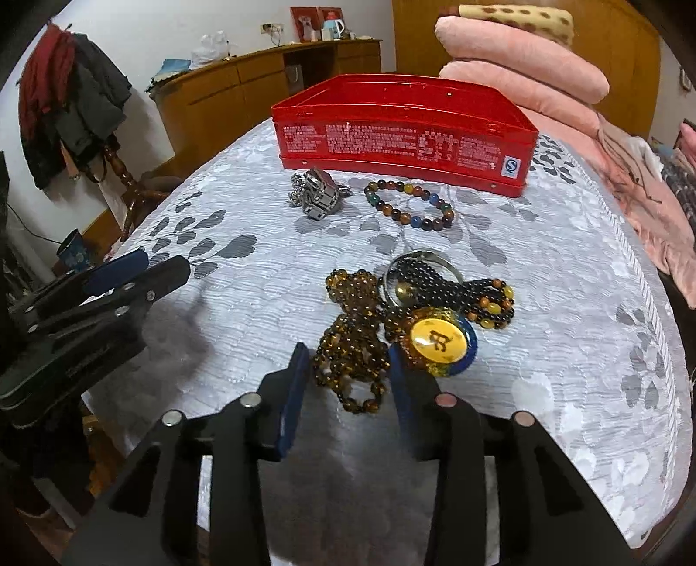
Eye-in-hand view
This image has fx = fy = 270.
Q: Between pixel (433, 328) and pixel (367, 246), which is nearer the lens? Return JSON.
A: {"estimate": "pixel (433, 328)"}
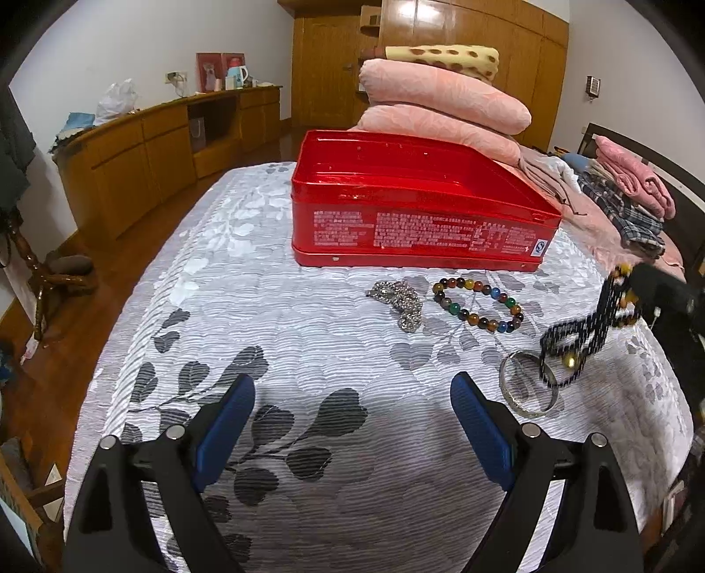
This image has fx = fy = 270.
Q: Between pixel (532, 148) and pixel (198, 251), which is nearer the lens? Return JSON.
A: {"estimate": "pixel (198, 251)"}
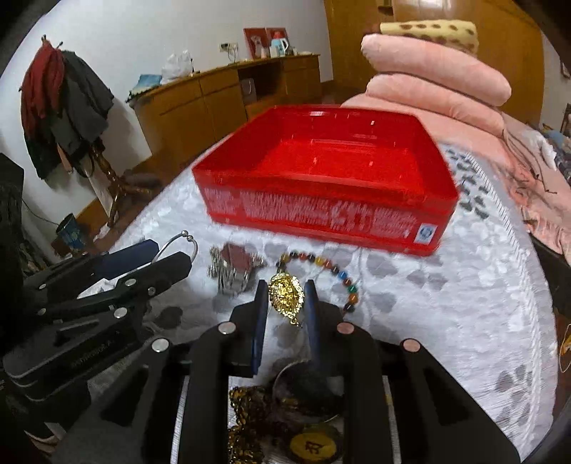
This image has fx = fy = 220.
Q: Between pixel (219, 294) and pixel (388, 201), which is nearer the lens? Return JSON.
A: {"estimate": "pixel (388, 201)"}
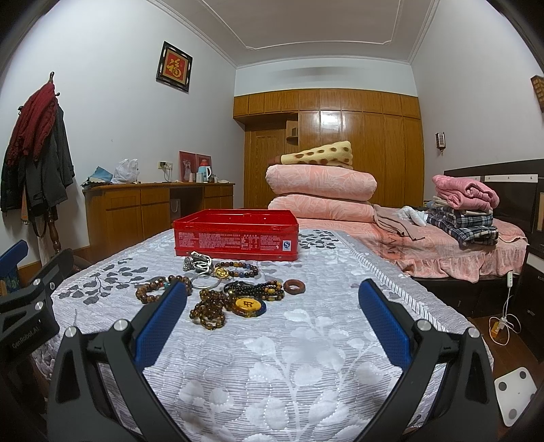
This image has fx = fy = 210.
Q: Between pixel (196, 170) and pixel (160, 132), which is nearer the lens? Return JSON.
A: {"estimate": "pixel (160, 132)"}
